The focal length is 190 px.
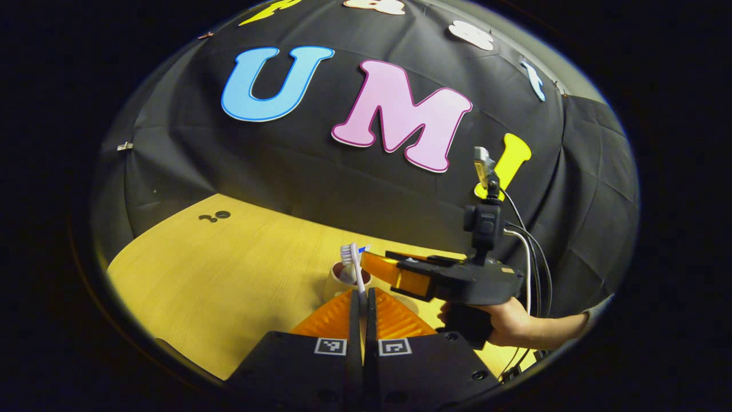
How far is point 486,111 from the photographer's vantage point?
1.405 ft

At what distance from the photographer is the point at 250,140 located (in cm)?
43.3

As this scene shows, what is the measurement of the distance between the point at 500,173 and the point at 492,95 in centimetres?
33.9

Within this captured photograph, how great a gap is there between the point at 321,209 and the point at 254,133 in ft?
1.166

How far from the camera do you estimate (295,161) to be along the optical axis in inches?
19.40

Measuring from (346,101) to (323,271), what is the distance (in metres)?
0.498

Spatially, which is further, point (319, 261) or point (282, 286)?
point (319, 261)

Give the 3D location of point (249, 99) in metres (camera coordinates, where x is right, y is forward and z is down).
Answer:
(-0.326, 0.348, -0.352)

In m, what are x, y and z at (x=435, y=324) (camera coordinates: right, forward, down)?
(0.159, 0.315, 0.293)

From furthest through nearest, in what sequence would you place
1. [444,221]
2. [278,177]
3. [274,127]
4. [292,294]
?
[444,221], [278,177], [274,127], [292,294]

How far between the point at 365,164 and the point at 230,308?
20.43 inches

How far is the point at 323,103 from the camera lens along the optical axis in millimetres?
405

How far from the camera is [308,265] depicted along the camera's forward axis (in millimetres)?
408

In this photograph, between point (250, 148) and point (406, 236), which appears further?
point (406, 236)

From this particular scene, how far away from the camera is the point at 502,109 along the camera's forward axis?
1.370 feet

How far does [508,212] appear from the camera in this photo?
0.640m

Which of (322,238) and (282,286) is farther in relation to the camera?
(322,238)

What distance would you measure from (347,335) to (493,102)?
748 mm

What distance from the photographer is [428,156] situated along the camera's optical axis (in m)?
0.509

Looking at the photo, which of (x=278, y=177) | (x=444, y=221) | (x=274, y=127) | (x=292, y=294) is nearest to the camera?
(x=292, y=294)

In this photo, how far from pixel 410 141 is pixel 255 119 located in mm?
456

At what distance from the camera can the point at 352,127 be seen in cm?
45.1

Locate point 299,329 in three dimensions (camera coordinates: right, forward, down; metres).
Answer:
(-0.034, 0.071, 0.071)
